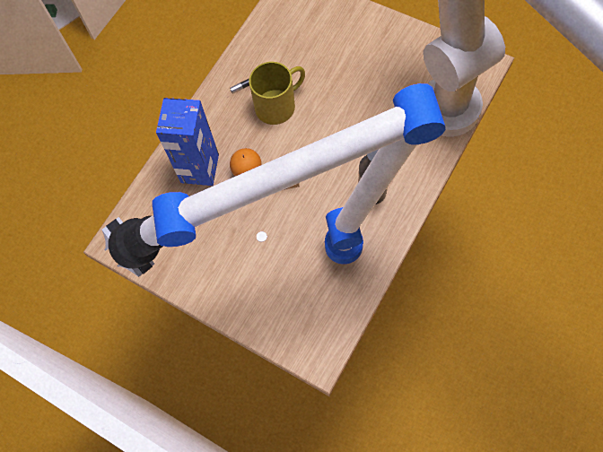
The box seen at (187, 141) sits 4.0 feet from the camera.
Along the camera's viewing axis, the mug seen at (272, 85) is 4.7 feet out.
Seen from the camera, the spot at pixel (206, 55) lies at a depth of 8.6 feet.
